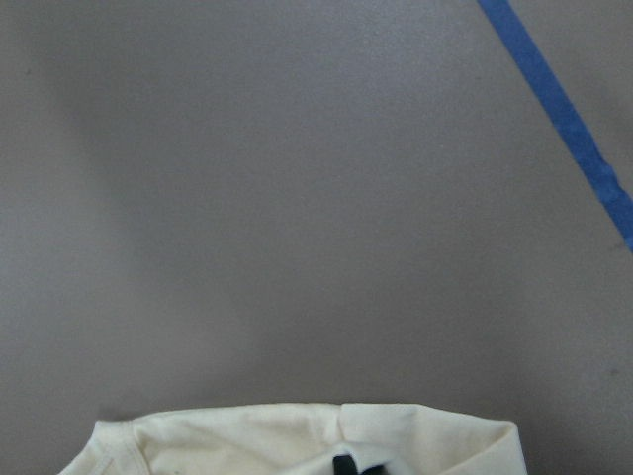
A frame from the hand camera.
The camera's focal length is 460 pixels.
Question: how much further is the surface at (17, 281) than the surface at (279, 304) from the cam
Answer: 3.9 centimetres

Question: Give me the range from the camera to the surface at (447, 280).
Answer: 20.2 centimetres

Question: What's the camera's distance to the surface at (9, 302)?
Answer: 26.3 centimetres

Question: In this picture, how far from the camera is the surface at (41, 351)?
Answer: 25.8 centimetres

